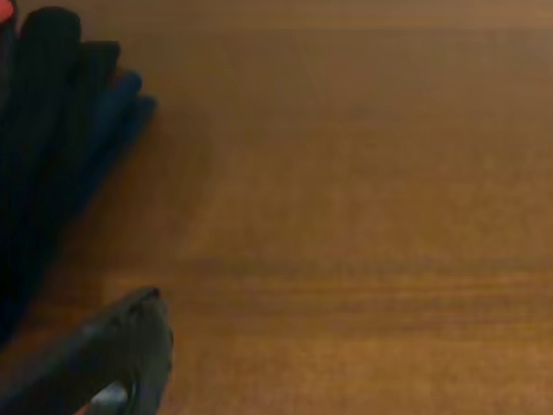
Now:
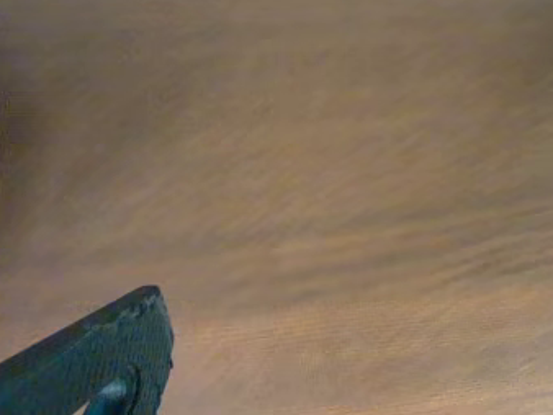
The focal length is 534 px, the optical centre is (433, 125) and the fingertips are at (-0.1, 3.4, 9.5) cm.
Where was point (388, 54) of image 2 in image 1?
[502, 139]
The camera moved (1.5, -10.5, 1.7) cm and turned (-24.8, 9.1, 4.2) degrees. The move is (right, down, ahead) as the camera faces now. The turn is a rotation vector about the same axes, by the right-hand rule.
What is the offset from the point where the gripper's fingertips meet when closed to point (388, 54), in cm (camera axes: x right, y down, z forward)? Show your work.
Match in image 1: (502, 139)
Lens distortion: small
Corrected for the turn = (502, 139) rotated by (24.8, -9.1, -4.2) degrees = (410, -107)
Parallax in y = -107 - 54 = -161 px
Pixels from centre = -107 - 125 = -232 px
Depth = (focal length * move down - pixels from centre * move ahead) / parallax = (534 * (-10.5) - (-232) * 1.7) / (-161) = (-5607 - (-394.4)) / (-161) = -5212.6 / (-161) = 32.4 cm
Right of the camera = (x - centre x) * depth / focal length = (388 - 433) * 32.4 / 534 = -2.7 cm
Down from the camera = (y - centre y) * depth / focal length = (54 - 125) * 32.4 / 534 = -4.3 cm
From the fingertips = (right, down, depth) - fingertips = (-2.7, -4.3, 32.4) - (-0.1, 3.4, 9.5) = (-2.6, -7.7, 22.9) cm
Between the fingers? no
